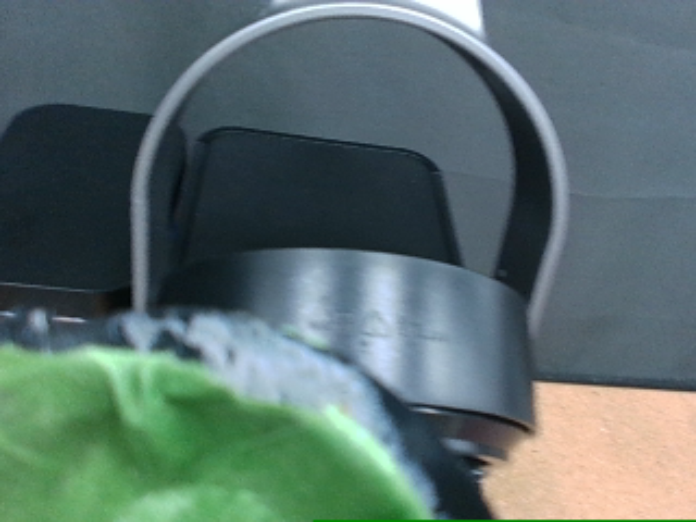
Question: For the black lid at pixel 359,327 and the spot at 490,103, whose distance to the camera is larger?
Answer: The spot at 490,103.

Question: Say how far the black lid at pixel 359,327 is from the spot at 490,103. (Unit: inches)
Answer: 15.5 in.

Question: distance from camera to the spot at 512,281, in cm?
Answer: 20.9 cm.

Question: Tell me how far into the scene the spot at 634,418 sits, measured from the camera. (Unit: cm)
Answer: 63.1 cm.

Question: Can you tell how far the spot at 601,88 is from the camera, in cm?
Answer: 49.8 cm.

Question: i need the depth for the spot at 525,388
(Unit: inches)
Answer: 6.3 in.

